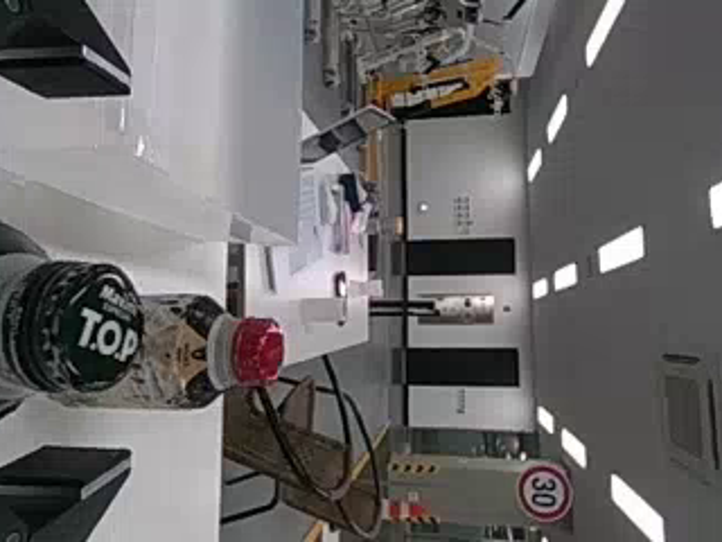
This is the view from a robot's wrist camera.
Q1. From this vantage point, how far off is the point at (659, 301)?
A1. roughly 392.2 cm

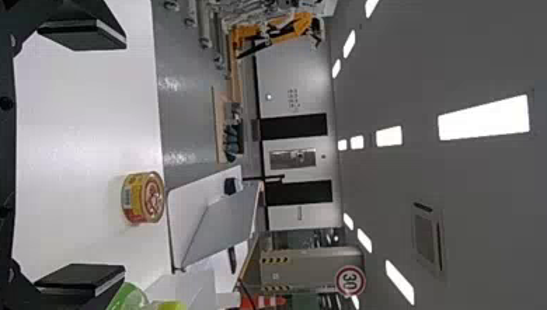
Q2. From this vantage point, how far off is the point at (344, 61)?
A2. roughly 846.8 cm

